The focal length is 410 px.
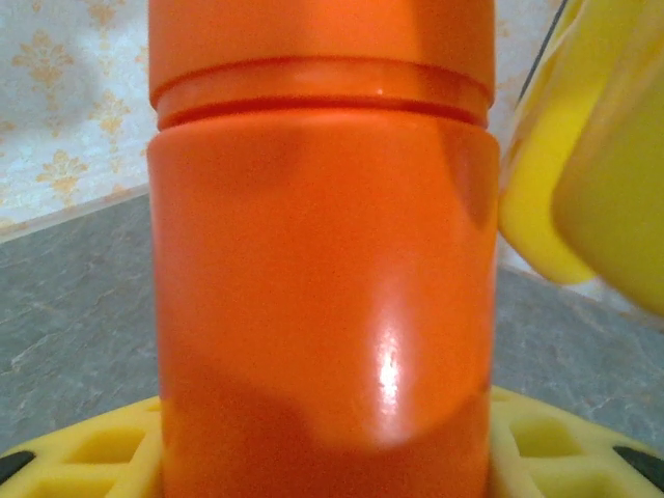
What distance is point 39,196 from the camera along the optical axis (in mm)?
469

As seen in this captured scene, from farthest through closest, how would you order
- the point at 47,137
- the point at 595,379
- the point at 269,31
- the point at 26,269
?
the point at 47,137, the point at 595,379, the point at 26,269, the point at 269,31

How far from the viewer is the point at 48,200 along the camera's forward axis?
48.0 cm

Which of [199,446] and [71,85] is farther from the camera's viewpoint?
[71,85]

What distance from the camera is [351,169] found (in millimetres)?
46

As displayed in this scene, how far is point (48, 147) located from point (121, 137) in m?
0.10

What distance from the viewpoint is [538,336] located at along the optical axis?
462 millimetres

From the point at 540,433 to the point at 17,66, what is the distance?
1.710 feet

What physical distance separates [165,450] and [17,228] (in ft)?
1.63

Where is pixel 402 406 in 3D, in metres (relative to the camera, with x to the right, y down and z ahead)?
(0.009, 0.020, 0.051)

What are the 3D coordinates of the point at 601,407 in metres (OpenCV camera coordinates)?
(0.262, 0.150, 0.385)

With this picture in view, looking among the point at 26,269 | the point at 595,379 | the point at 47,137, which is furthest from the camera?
the point at 47,137

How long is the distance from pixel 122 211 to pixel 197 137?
0.52 m

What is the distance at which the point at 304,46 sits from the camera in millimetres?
45

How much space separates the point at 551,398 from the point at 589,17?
1.337ft

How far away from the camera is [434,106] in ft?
0.16

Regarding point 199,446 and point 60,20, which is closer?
point 199,446

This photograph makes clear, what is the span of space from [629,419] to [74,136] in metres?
0.66

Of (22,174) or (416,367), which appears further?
(22,174)

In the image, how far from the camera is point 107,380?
0.997 ft

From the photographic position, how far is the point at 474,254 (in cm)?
5.5

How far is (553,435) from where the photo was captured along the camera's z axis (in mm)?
67

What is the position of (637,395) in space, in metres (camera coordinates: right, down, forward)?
(0.314, 0.147, 0.409)
